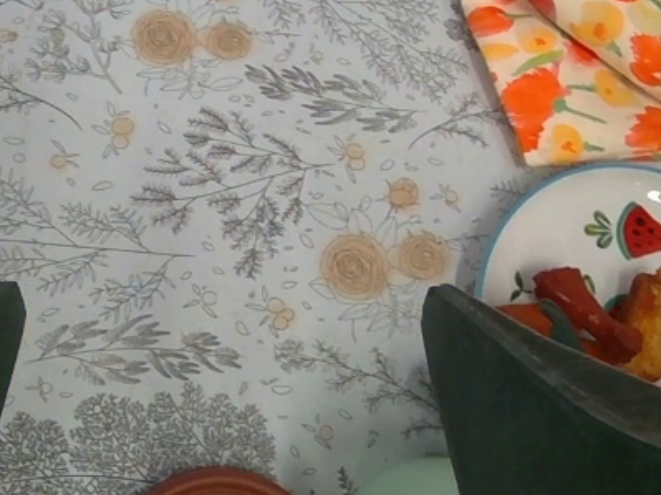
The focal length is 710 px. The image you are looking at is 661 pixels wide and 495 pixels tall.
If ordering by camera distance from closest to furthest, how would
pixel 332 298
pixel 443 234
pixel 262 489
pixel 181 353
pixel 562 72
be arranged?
1. pixel 262 489
2. pixel 181 353
3. pixel 332 298
4. pixel 443 234
5. pixel 562 72

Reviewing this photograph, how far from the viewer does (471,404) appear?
0.127 m

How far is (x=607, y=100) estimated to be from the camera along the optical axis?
46.9 cm

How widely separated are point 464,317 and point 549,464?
36mm

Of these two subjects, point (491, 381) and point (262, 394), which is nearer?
point (491, 381)

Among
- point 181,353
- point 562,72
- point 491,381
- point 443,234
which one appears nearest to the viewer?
point 491,381

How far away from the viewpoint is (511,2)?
467 millimetres

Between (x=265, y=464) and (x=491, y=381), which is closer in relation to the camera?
(x=491, y=381)

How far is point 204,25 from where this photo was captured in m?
0.434

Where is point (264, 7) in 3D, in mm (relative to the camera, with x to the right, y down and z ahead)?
(-43, -154, 447)

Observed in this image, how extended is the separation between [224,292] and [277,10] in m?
0.187

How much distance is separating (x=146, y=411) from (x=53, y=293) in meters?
0.080

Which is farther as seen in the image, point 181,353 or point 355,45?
point 355,45

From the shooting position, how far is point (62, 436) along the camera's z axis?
351 mm

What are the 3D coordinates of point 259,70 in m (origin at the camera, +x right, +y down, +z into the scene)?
(-0.045, -0.110, 0.434)

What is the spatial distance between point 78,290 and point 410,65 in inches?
9.77

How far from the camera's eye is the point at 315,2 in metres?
0.457

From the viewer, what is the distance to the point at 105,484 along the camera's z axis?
0.350m

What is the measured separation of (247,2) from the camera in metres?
0.445

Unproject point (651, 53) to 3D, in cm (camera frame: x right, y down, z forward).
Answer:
(19.8, -12.1, 46.5)

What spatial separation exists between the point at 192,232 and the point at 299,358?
91mm

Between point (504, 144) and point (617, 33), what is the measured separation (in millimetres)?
97

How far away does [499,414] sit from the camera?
0.115 m
